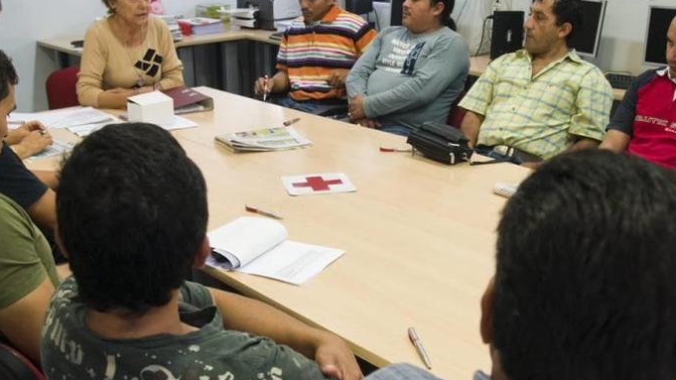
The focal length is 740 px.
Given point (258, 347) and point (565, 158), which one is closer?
point (565, 158)

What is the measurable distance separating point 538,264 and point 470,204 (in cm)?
153

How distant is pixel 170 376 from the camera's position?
3.15 feet

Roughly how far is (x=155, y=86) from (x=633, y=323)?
126 inches

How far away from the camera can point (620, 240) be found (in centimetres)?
66

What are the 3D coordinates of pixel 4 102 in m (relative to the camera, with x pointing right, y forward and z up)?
(-0.75, 1.66, 0.20)

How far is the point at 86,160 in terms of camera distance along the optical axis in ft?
3.22

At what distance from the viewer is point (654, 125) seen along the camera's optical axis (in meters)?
2.86

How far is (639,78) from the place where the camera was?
2.93 meters

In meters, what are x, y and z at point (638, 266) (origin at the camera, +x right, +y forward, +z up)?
(0.26, 0.65, -0.07)

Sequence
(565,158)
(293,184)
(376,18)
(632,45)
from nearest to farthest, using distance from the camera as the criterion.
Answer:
1. (565,158)
2. (293,184)
3. (632,45)
4. (376,18)

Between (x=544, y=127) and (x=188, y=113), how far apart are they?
154 centimetres

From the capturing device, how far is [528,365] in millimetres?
712

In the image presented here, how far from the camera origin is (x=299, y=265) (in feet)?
5.95

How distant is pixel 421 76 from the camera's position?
11.5 ft

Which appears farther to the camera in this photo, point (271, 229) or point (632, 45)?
point (632, 45)

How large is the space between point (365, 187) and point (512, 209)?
1624 mm

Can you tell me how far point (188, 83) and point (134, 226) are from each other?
16.3 feet

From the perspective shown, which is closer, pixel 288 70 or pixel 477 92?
pixel 477 92

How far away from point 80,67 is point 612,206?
10.6 feet

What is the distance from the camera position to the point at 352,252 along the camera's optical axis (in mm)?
1888

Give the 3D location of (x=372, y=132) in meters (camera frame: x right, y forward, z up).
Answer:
(0.14, 2.97, 0.23)

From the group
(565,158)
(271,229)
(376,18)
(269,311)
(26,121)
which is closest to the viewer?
(565,158)
